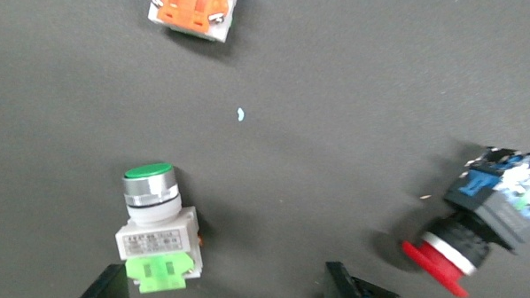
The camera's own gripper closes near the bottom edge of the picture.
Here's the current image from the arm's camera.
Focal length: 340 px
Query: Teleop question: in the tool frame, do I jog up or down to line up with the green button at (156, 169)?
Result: up
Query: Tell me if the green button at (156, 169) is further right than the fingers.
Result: no
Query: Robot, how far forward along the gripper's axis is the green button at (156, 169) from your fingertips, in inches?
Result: 0.7 inches
